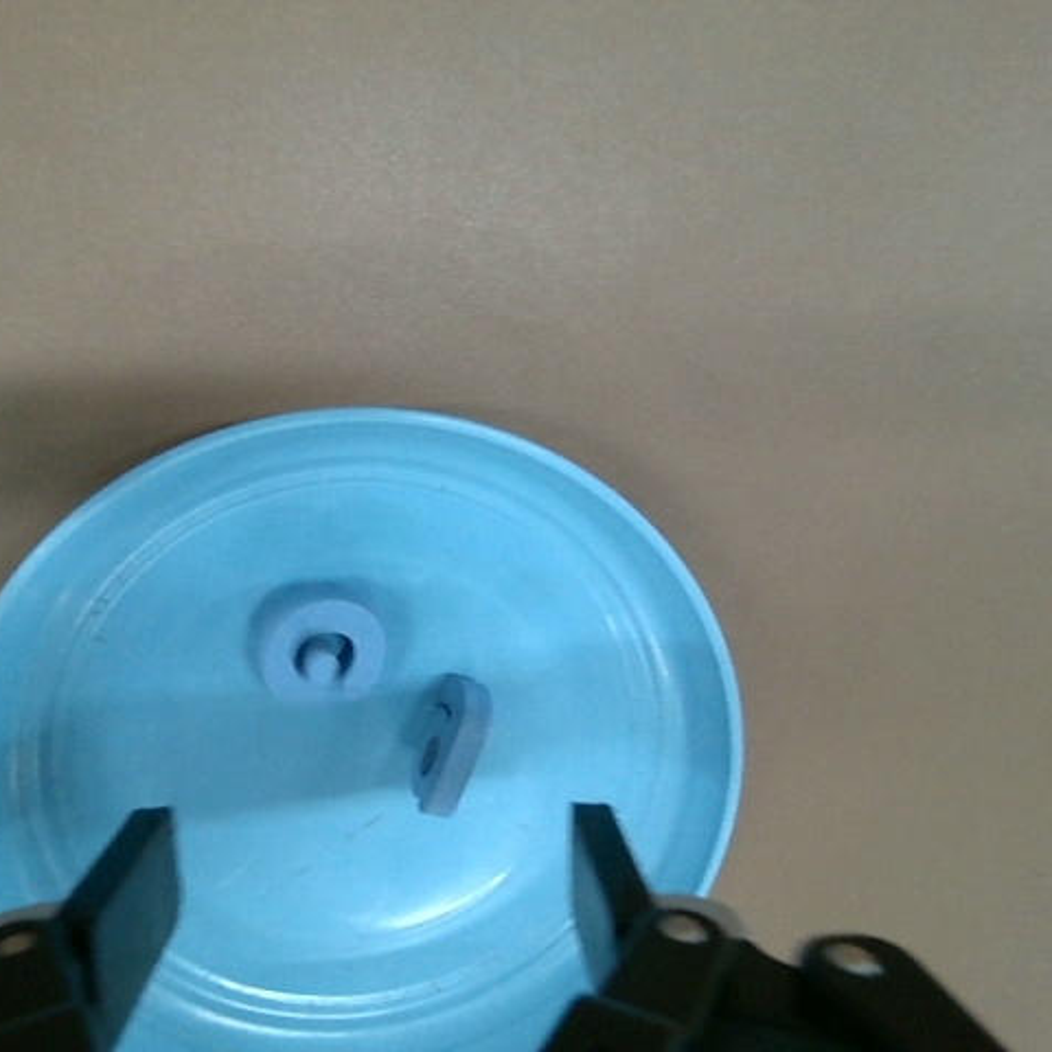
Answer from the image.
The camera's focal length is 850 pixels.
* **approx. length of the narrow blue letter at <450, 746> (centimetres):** 4
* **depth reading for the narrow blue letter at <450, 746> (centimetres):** 22
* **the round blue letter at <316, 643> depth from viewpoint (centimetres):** 22
